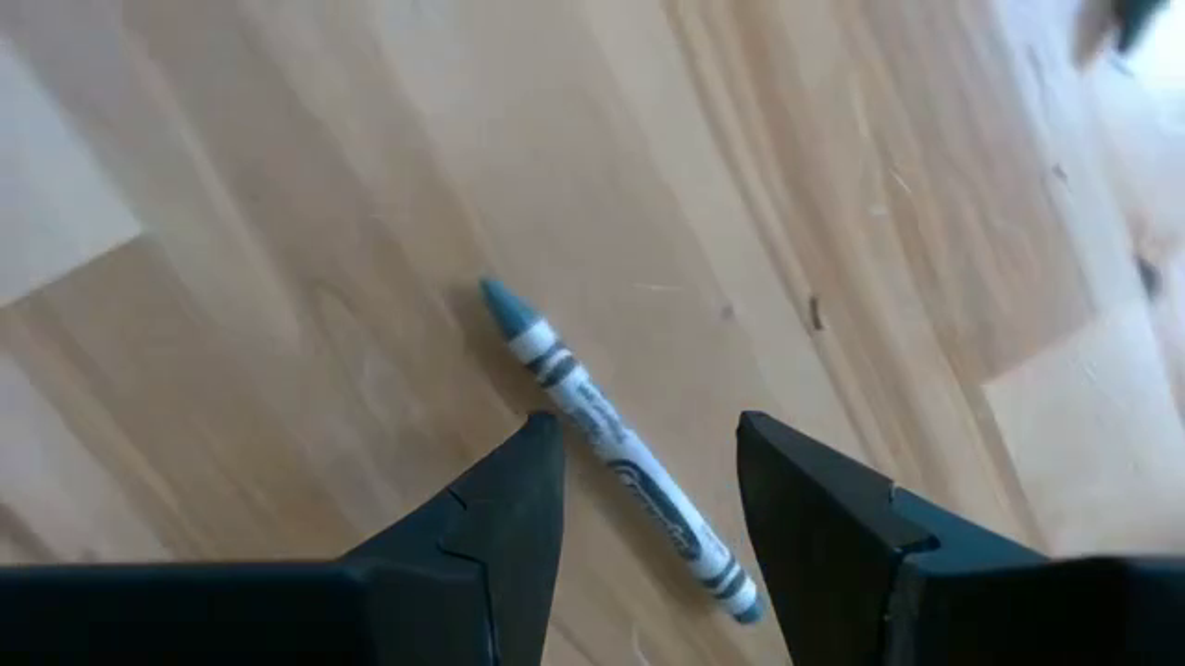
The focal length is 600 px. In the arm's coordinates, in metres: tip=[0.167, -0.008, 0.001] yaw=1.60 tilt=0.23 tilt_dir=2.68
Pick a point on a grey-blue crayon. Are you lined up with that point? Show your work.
Grey-blue crayon: pixel (617, 450)
Going straight down, the gripper lands at: (645, 408)
Error right in the image ≈ -0.006 m
Error up in the image ≈ -0.008 m
Image right, in the arm's axes = (cos(yaw), sin(yaw)) = (cos(1.60), sin(1.60)) = (-0.029, 1.000)
Image up, in the arm's axes = (-sin(yaw), cos(yaw)) = (-1.000, -0.029)
Move = error right * image right + error up * image up = -0.006 * (-0.029, 1.000) + (-0.008) * (-1.000, -0.029) = (0.008, -0.006) m
Target = tip + move = (0.167, -0.008) + (0.008, -0.006) = (0.175, -0.014) m
Distance to move = sqrt(0.008^2 + (-0.006)^2) = 0.010 m
Lined up (within 0.02 m)? 0.010 < 0.02, so yes
